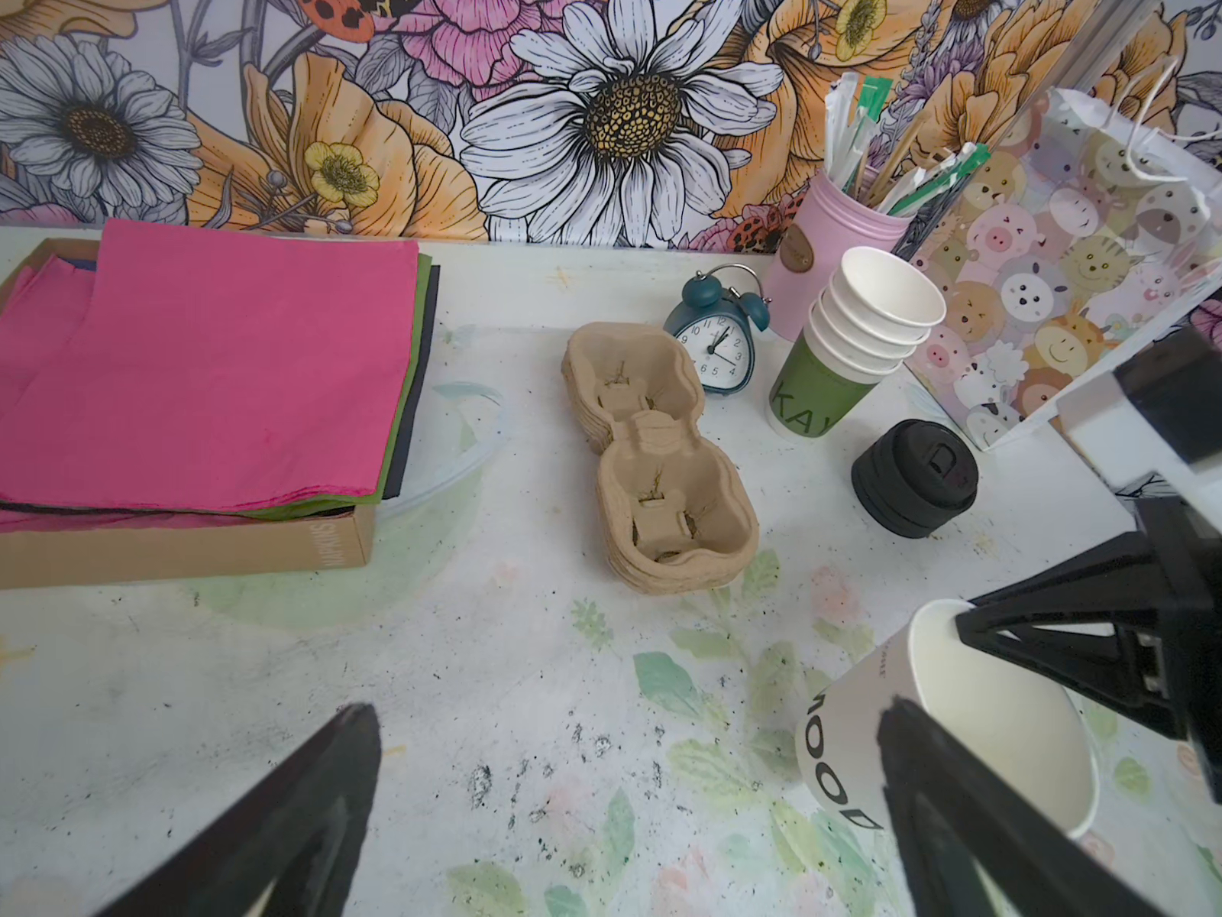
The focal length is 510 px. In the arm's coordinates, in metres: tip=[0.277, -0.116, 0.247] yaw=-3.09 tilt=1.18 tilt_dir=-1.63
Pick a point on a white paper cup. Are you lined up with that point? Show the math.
White paper cup: at (1010, 714)
Where the gripper would land if lowered straight down: (511, 849)
Offset right in the picture ~ 0.222 m
Offset up in the picture ~ 0.043 m
Picture right, in the arm's axes = (cos(yaw), sin(yaw)) = (cos(-3.09), sin(-3.09)) = (-0.999, -0.052)
Picture up, in the arm's axes = (-sin(yaw), cos(yaw)) = (0.052, -0.999)
Move = offset right * picture right + offset up * picture up = 0.222 * (-0.999, -0.052) + 0.043 * (0.052, -0.999) = (-0.220, -0.055) m
New position = tip + move = (0.277, -0.116) + (-0.220, -0.055) = (0.057, -0.171) m
Length of the move = sqrt((-0.220)**2 + (-0.055)**2) = 0.227 m
Lined up (within 0.02 m)? 0.227 >= 0.02, so no
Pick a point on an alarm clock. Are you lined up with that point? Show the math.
Alarm clock: at (709, 319)
Where the gripper would land if lowered straight down: (511, 849)
Offset right in the picture ~ 0.118 m
Offset up in the picture ~ 0.353 m
Picture right, in the arm's axes = (cos(yaw), sin(yaw)) = (cos(-3.09), sin(-3.09)) = (-0.999, -0.052)
Picture up, in the arm's axes = (-sin(yaw), cos(yaw)) = (0.052, -0.999)
Move = offset right * picture right + offset up * picture up = 0.118 * (-0.999, -0.052) + 0.353 * (0.052, -0.999) = (-0.100, -0.359) m
New position = tip + move = (0.277, -0.116) + (-0.100, -0.359) = (0.177, -0.475) m
Length of the move = sqrt((-0.100)**2 + (-0.359)**2) = 0.373 m
Lined up (within 0.02 m)? 0.373 >= 0.02, so no
